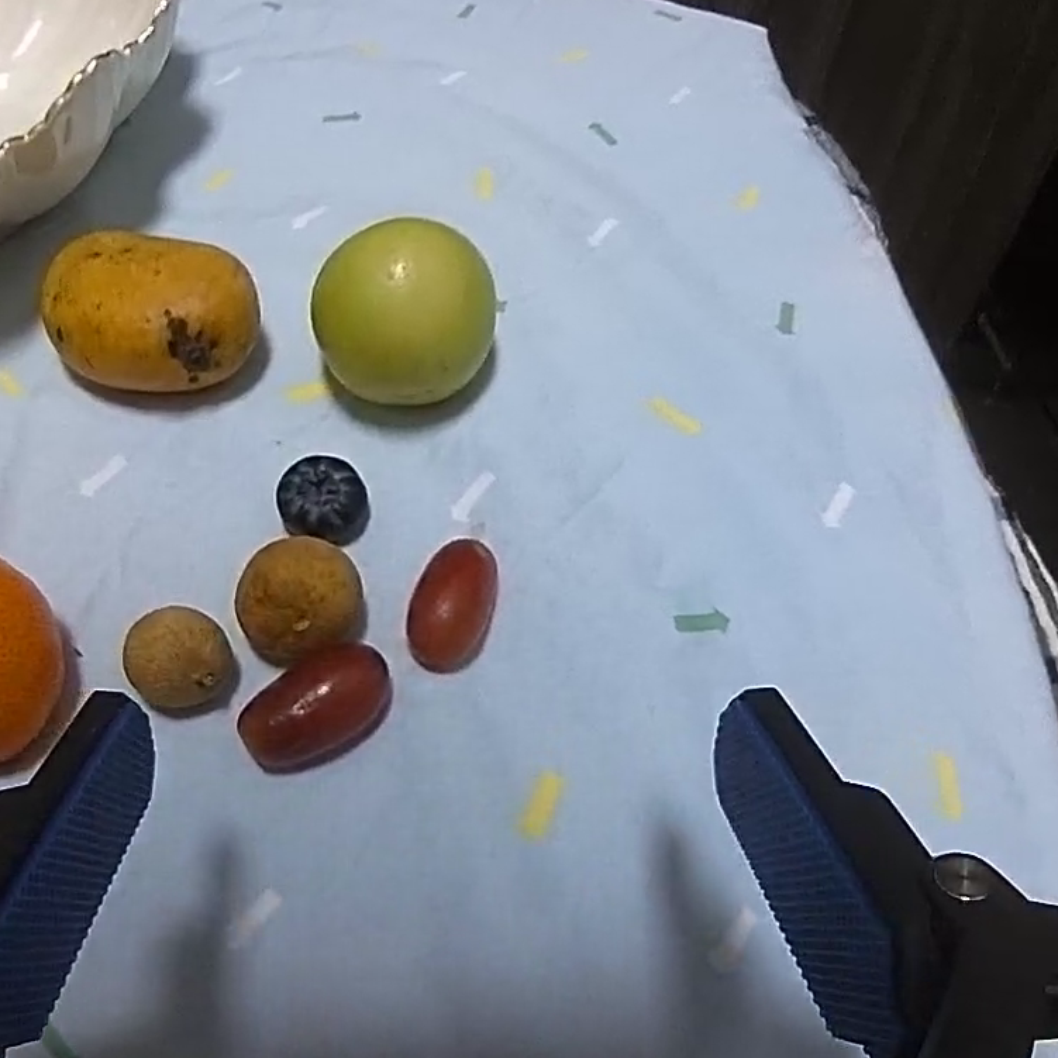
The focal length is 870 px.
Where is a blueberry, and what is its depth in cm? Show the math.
Position in the image: (321, 495)
Edges: (276, 499), (368, 499)
Size in the image = 368 - 276 = 92 px
Physical size ≈ 2.1 cm
Depth = focal length * physical size / size in the image = 870 * 2.1 / 92 = 19.9 cm
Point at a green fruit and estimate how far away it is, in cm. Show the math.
Position in the image: (400, 299)
Edges: (403, 217), (403, 405)
Size in the image = 405 - 217 = 188 px
Physical size ≈ 4.7 cm
Depth = focal length * physical size / size in the image = 870 * 4.7 / 188 = 21.8 cm
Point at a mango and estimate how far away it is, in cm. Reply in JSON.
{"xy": [141, 312], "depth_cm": 20.8}
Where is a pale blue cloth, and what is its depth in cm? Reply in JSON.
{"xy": [330, 985], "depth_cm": 14.3}
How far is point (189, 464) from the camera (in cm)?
21.7
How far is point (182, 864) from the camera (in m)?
0.156
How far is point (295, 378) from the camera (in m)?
0.235
